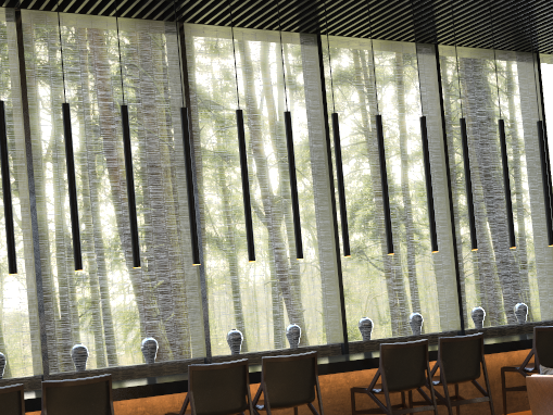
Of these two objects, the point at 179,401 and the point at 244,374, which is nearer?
the point at 244,374

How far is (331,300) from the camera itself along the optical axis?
9.76 meters

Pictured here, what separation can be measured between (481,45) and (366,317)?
3386mm

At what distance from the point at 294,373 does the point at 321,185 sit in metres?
3.22

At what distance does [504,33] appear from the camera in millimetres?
10433

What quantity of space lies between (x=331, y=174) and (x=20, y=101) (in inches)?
122

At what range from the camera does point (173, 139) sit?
910 cm

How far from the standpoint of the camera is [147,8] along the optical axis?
889 centimetres

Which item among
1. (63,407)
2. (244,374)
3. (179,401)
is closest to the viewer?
(63,407)

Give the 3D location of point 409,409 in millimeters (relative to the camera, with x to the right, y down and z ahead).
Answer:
(1049, 1595, 7483)

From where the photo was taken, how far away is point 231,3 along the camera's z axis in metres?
8.80

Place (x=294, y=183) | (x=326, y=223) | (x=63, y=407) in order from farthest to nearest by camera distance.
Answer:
(x=326, y=223), (x=294, y=183), (x=63, y=407)

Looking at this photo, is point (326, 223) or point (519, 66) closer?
point (326, 223)

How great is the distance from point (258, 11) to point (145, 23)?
105 centimetres

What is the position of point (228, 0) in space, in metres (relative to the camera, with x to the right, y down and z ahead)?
(-0.42, -1.85, 8.83)

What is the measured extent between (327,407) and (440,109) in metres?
3.99

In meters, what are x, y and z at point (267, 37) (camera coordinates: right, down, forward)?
(-0.08, -1.68, 9.73)

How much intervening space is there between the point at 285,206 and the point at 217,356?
15505 mm

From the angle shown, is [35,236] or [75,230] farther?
[35,236]

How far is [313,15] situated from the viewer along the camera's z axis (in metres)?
9.34

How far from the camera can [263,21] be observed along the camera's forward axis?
936 centimetres

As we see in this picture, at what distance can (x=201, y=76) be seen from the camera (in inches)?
367

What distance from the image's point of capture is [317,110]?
9.89 m
